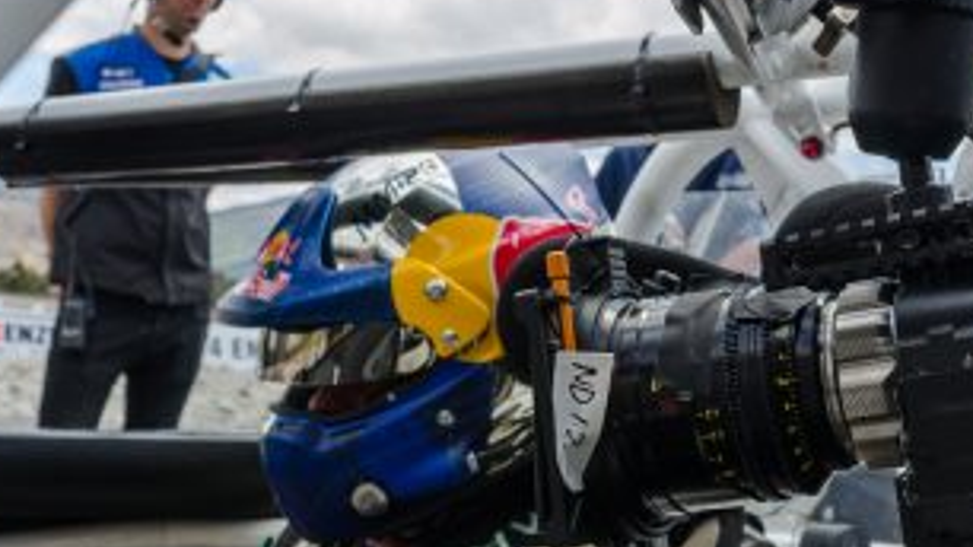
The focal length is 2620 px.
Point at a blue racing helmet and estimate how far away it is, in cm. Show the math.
Position in the image: (360, 348)
Edge pixels: (316, 539), (449, 154)
Apparent span = sqrt((449 - 316)^2 + (539 - 154)^2) = 407 px
Real span ≈ 28.7 cm
Distance from the camera = focal length * real span / apparent span = 2620 * 28.7 / 407 = 184.8 cm
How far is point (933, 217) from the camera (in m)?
1.185
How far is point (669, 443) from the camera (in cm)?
130.1
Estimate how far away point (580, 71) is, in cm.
165.9
